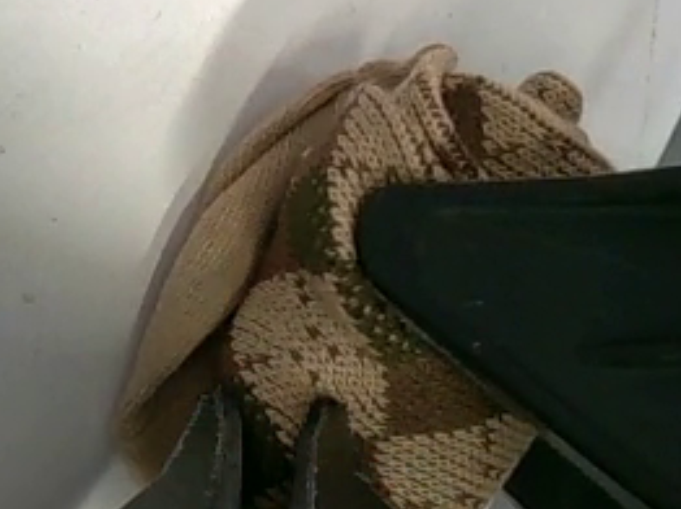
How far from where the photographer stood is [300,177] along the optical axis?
0.153m

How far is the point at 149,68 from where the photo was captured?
0.480 ft

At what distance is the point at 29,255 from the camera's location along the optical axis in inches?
5.27

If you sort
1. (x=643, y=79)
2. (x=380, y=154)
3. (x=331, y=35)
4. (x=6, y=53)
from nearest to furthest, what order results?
(x=6, y=53)
(x=380, y=154)
(x=331, y=35)
(x=643, y=79)

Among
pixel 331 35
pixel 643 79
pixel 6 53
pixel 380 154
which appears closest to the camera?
pixel 6 53

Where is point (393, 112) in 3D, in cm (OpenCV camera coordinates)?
(0.8, -2.1, 15.2)

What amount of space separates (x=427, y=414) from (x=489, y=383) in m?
0.020

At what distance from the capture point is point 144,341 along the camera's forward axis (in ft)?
0.489

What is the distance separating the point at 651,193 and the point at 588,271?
1.3 cm

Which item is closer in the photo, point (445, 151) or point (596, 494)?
point (445, 151)

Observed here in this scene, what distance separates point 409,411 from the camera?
0.148m

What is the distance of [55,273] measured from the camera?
0.453ft

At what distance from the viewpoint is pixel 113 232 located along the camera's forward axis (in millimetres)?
145

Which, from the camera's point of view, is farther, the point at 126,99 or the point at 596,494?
the point at 596,494

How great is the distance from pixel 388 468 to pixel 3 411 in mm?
55

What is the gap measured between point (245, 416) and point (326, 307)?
20 millimetres

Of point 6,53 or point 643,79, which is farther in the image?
point 643,79

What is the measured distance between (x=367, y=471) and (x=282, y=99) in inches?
2.52

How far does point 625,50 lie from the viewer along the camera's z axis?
298 mm

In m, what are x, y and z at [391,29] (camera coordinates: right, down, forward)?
(0.010, -0.043, 0.196)

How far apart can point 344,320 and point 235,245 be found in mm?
21

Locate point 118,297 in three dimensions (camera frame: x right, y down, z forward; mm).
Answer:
(-32, 6, 148)

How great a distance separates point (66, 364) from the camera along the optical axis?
0.142m
